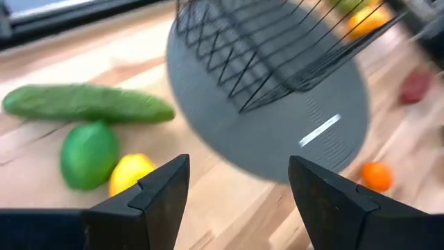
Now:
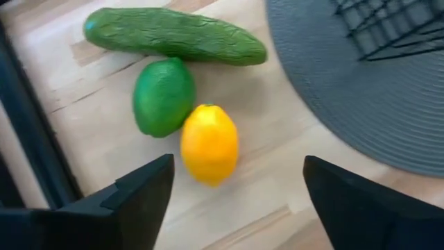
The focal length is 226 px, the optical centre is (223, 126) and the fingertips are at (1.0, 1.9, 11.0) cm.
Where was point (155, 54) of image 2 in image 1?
[77, 120]
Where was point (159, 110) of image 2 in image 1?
[89, 163]
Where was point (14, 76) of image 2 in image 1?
out of view
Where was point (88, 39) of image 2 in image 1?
[7, 112]
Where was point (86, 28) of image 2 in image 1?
[5, 103]
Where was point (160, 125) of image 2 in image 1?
[90, 177]
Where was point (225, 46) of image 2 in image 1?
[142, 109]
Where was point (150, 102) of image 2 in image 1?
[80, 157]
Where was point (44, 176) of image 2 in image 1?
out of view
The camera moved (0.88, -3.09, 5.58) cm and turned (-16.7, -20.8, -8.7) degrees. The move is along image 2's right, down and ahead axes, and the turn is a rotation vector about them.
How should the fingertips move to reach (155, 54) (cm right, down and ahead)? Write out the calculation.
Match in image 1: (77, 120)
Lens distortion: small
Corrected for the turn = (77, 120) rotated by (16.7, 20.8, 8.7) degrees = (177, 42)
Disparity in x = 177 − 155 = 22 px
Pixels from centre = 177 − 223 = -46 px
Depth = (focal length × move right − pixels from centre × move ahead) / disparity = (226 × 0.88 − (-46) × 5.58) / 22 = (198.88 − (-256.68)) / 22 = 455.56 / 22 = 20.7 cm
Right of the camera = (x − centre x) × depth / focal length = (155 − 223) × 20.7 / 226 = -6.2 cm
Down from the camera = (y − centre y) × depth / focal length = (54 − 126) × 20.7 / 226 = -6.6 cm
From the fingertips = (right, down, depth) − fingertips = (-6.2, -6.6, 20.7) − (1.0, 1.9, 11.0) = (-7.2, -8.5, 9.7) cm
Between the fingers? no
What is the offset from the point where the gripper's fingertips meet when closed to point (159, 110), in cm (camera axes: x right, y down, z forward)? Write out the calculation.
Match in image 1: (89, 163)
Lens distortion: small
Corrected for the turn = (89, 163) rotated by (16.7, 20.8, 8.7) degrees = (185, 83)
Disparity in y = 83 − 110 = -27 px
Pixels from centre = 83 − 126 = -43 px
Depth = (focal length × move down − pixels from centre × move ahead) / disparity = (226 × (-3.09) − (-43) × 5.58) / (-27) = (-698.34 − (-239.94)) / (-27) = -458.4 / (-27) = 17.0 cm
Right of the camera = (x − centre x) × depth / focal length = (159 − 223) × 17.0 / 226 = -4.8 cm
Down from the camera = (y − centre y) × depth / focal length = (110 − 126) × 17.0 / 226 = -1.2 cm
From the fingertips = (right, down, depth) − fingertips = (-4.8, -1.2, 17.0) − (1.0, 1.9, 11.0) = (-5.8, -3.1, 6.0) cm
Between the fingers? no
